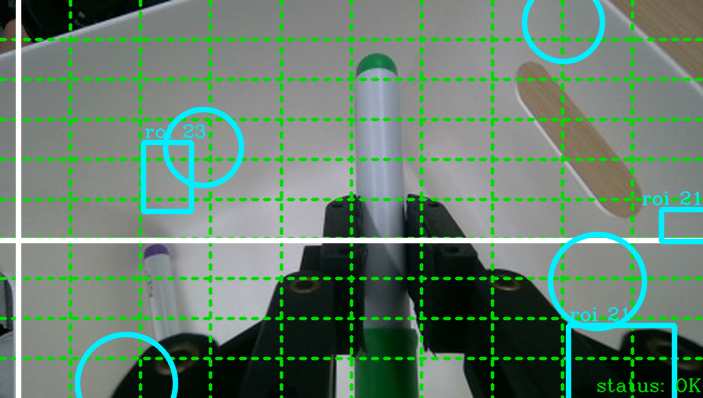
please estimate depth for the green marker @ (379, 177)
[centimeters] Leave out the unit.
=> 11.4
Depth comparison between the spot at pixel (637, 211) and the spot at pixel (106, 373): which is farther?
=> spot at pixel (106, 373)
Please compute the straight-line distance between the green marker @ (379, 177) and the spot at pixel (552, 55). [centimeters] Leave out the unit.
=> 10.4
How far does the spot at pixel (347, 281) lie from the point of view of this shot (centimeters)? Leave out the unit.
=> 7.7
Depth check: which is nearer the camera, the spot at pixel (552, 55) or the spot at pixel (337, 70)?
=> spot at pixel (552, 55)
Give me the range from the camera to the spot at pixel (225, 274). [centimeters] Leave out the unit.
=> 23.7
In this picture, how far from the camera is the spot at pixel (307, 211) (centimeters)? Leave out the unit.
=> 25.2
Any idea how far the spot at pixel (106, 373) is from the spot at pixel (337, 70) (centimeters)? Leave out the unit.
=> 19.9
